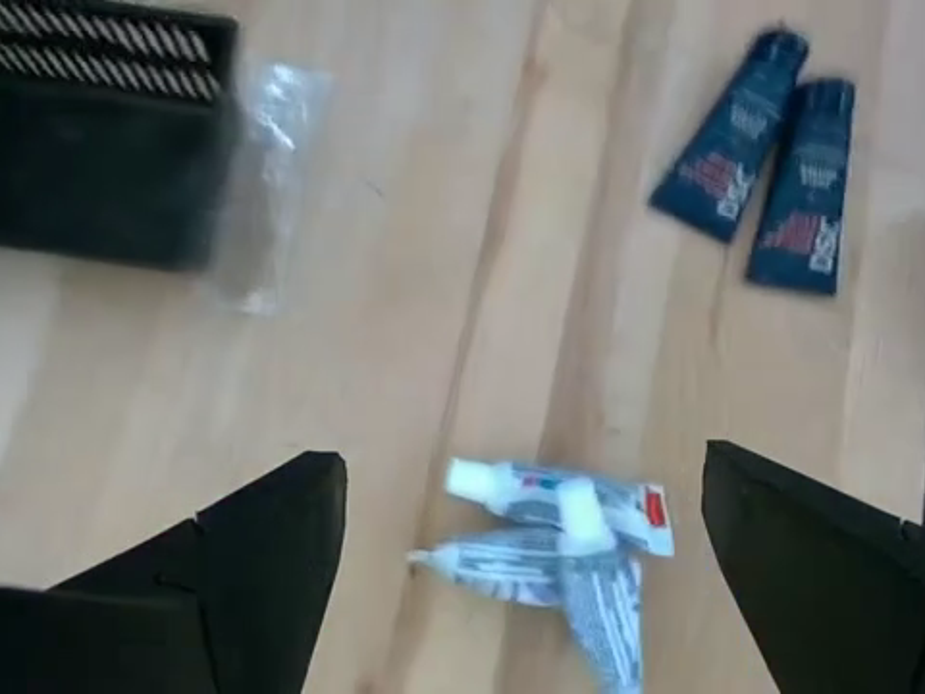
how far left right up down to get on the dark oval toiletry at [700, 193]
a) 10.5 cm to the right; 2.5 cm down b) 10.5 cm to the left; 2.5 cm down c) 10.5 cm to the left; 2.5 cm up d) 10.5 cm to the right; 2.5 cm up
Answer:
d) 10.5 cm to the right; 2.5 cm up
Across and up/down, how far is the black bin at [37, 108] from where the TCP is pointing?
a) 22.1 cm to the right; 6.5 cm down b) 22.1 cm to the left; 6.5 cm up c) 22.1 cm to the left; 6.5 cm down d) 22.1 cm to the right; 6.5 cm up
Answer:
b) 22.1 cm to the left; 6.5 cm up
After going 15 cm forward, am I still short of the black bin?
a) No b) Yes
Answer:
b) Yes
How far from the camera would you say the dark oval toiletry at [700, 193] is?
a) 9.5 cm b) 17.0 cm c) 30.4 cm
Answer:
c) 30.4 cm
